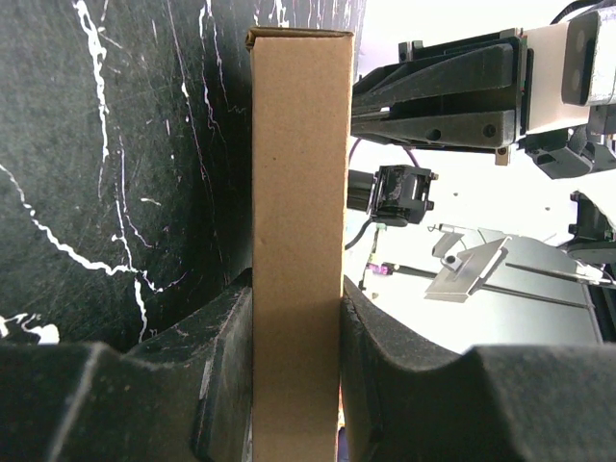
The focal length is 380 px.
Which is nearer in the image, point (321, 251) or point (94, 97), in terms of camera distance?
point (94, 97)

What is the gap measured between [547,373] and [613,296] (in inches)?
198.77

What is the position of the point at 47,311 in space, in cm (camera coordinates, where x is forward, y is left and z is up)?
(6.9, 4.7, -1.4)

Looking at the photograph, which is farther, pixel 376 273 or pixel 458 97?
pixel 376 273

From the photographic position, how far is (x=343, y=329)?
117mm

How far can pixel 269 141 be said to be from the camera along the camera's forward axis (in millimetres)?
107

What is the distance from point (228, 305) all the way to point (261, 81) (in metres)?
0.062

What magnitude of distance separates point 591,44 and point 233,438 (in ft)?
0.758

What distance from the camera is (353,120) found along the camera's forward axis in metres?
0.258

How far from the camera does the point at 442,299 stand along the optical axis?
108.0 cm

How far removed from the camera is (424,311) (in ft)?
11.688

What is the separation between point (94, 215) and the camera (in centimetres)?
7.7

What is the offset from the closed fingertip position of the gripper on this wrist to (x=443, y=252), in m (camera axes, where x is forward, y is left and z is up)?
(1.002, -0.437, -0.039)

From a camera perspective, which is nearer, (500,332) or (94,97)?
(94,97)

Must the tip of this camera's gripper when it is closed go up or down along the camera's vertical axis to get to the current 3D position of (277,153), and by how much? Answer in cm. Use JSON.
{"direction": "up", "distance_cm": 4.2}

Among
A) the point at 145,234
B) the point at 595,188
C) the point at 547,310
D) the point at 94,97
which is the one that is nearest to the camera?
the point at 94,97

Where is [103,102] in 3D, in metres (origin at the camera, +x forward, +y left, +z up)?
(0.072, 0.038, 0.025)

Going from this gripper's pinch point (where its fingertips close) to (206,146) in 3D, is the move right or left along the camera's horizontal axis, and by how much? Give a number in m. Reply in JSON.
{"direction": "left", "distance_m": 0.029}

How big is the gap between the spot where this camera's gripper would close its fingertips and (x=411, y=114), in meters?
0.165

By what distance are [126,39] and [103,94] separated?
0.042 feet

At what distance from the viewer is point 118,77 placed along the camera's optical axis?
75 mm

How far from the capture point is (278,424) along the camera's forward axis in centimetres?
12.7

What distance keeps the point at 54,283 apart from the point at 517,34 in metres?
0.255

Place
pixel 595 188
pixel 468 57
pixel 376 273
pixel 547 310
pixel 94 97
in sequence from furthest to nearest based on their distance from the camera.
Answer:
pixel 547 310
pixel 376 273
pixel 595 188
pixel 468 57
pixel 94 97

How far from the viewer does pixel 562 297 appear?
4.016m

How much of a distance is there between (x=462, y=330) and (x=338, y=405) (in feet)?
12.745

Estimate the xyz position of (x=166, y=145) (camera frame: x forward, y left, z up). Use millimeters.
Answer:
(98, 35, 23)
